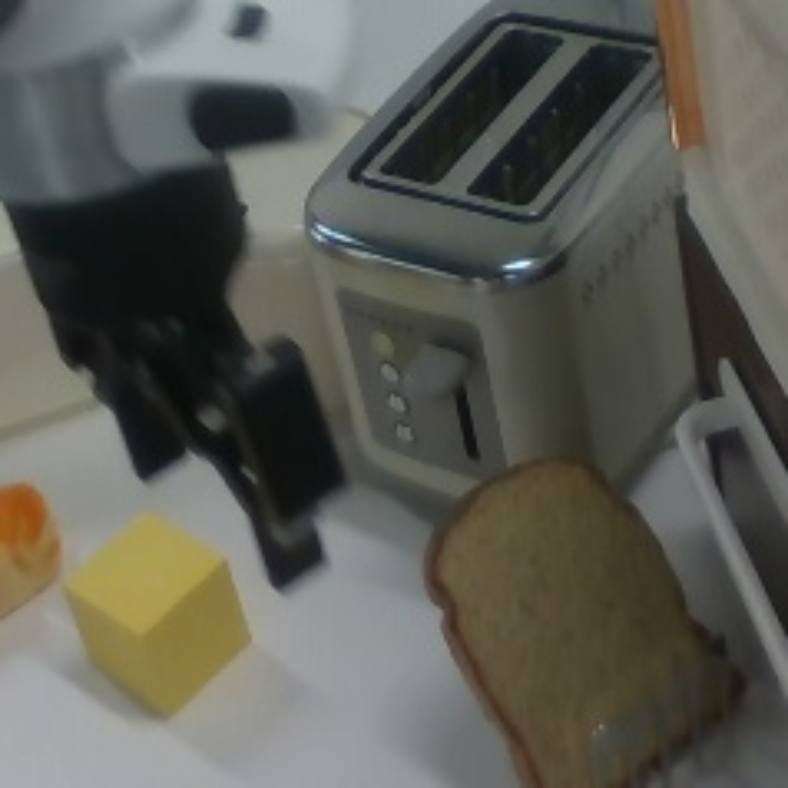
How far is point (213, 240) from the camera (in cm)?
64.2
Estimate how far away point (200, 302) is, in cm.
64.4
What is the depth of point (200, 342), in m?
0.650
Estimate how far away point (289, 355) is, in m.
0.634
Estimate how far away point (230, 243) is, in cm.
65.1
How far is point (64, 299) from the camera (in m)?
0.644
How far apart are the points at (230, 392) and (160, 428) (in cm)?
13.6
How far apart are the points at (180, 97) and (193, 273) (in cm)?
7.1
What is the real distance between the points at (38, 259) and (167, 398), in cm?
6.7
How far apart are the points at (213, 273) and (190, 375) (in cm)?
3.6
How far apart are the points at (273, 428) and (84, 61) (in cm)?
13.5
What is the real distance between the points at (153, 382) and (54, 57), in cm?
13.2
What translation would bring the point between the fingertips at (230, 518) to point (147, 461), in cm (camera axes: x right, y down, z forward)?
-3.1, -1.5, 2.8
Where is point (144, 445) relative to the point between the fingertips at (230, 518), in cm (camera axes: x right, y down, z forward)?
-3.2, -2.2, 2.5
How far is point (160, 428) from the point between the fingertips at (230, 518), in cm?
4.7
